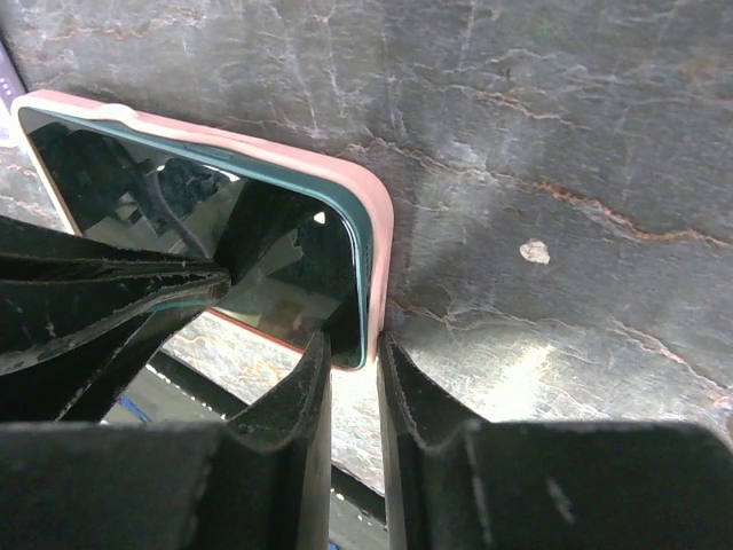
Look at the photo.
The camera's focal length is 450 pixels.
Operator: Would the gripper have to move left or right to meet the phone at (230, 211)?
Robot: left
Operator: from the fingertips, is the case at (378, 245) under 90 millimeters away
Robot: yes
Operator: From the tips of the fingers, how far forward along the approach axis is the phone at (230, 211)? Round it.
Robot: 2 centimeters
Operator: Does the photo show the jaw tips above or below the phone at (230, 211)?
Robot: below
